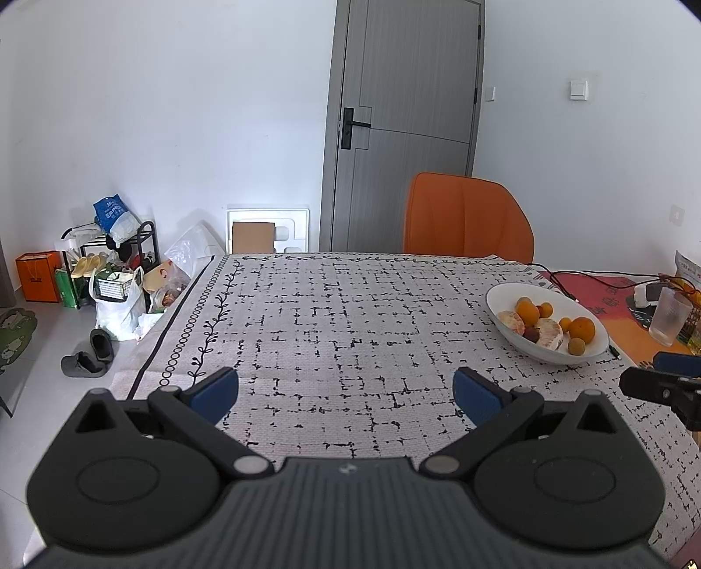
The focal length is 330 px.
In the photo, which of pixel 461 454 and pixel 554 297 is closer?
pixel 461 454

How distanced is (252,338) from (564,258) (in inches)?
49.45

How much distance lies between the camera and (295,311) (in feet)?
1.442

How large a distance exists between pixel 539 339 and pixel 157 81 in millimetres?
2058

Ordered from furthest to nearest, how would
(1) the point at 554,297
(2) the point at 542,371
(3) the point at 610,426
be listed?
(1) the point at 554,297 > (2) the point at 542,371 > (3) the point at 610,426

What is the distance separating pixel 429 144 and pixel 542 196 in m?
0.769

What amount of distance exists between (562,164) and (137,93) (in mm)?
2201

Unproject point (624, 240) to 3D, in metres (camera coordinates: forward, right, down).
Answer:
(0.792, 0.933, -0.175)

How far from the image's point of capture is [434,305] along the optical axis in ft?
1.580

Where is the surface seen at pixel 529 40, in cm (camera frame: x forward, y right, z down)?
(104.1, 88.7, -123.4)

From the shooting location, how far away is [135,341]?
1444 mm

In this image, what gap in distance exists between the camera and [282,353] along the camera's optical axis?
359mm

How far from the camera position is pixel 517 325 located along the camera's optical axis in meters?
0.398

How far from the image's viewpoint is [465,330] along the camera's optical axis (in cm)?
43.4

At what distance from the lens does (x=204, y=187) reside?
166.6 centimetres

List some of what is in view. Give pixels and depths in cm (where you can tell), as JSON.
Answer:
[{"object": "black shoe rack", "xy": [109, 254], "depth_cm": 155.2}, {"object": "orange padded chair", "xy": [466, 218], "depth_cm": 96.2}, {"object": "grey panelled door", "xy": [403, 127], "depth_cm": 165.6}, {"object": "ribbed clear glass", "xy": [669, 315]}]

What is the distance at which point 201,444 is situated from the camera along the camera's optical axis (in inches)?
2.50
